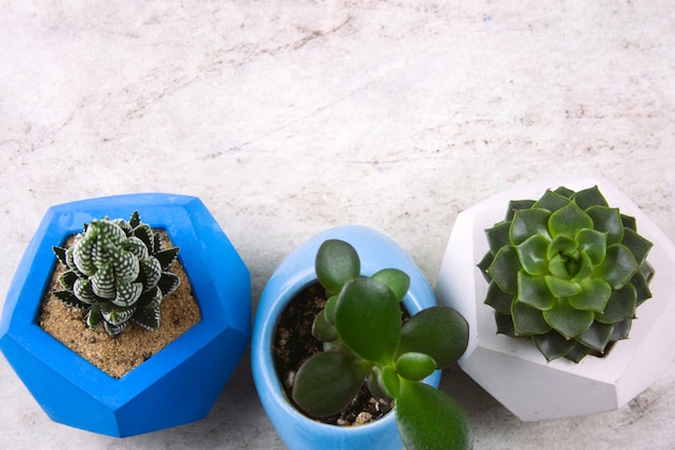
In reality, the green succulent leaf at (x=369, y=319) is 2.6 centimetres wide.
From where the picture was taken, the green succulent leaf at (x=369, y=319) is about 40.9 centimetres away.
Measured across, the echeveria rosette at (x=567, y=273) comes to 7.7 centimetres.
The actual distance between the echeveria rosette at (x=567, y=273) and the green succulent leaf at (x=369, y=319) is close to 10.8 centimetres.
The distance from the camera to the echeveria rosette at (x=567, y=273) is 46.3 centimetres.
